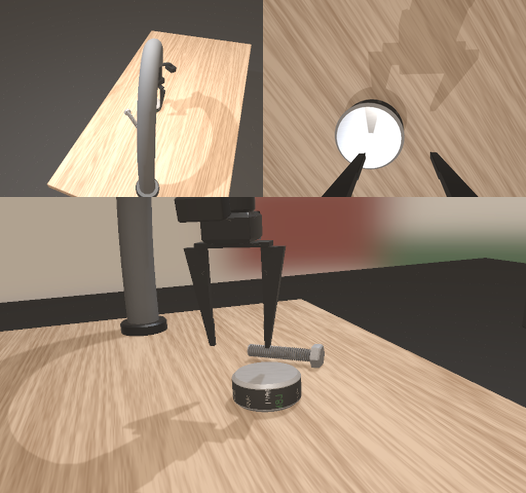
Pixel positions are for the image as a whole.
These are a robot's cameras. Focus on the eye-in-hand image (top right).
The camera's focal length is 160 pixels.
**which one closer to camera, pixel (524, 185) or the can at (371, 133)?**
The can at (371, 133)

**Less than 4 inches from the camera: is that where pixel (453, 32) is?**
No

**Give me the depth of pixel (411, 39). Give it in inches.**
8 inches

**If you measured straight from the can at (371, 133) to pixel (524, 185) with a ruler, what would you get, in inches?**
9 inches

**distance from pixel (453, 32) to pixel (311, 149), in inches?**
10 inches

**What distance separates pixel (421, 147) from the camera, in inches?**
9 inches

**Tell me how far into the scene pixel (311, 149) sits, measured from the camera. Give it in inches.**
9 inches

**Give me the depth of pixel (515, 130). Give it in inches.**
9 inches

